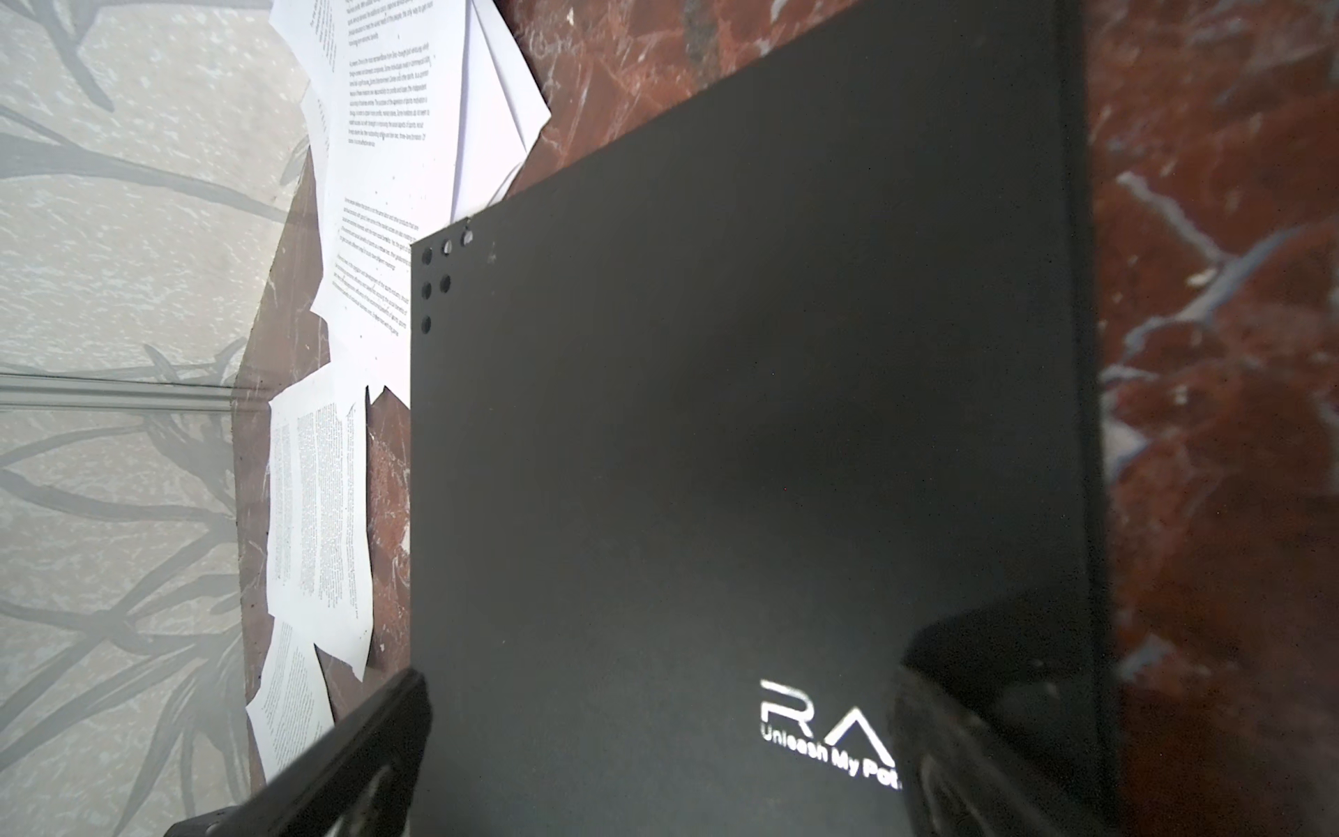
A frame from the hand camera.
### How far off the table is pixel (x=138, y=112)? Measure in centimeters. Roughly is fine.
Roughly 10 cm

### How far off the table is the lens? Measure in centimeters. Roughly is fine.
Roughly 11 cm

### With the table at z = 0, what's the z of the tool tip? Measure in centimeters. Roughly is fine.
Roughly 4 cm

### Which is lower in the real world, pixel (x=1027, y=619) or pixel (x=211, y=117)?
Pixel (x=1027, y=619)

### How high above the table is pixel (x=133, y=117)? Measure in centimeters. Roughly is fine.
Roughly 10 cm

